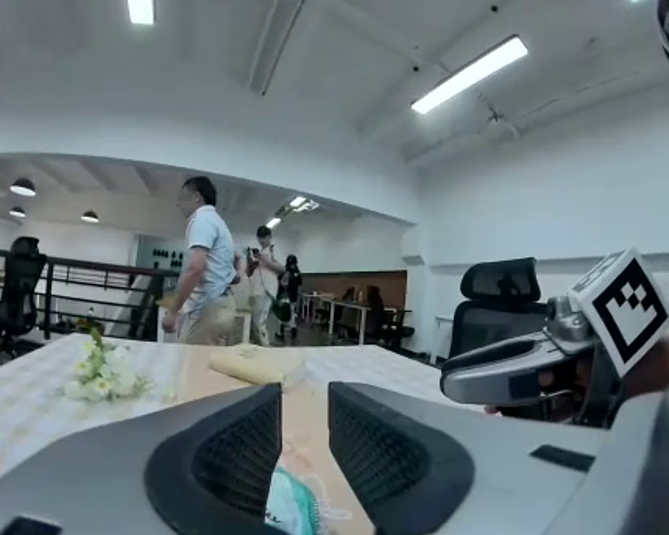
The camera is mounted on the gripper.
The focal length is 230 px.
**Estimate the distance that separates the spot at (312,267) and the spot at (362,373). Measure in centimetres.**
525cm.

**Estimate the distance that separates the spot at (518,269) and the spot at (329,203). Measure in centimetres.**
297cm.

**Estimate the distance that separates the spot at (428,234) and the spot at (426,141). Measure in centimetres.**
162cm.

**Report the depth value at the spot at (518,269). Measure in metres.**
0.88m.

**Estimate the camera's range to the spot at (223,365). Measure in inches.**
21in.

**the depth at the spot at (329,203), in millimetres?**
3556mm.

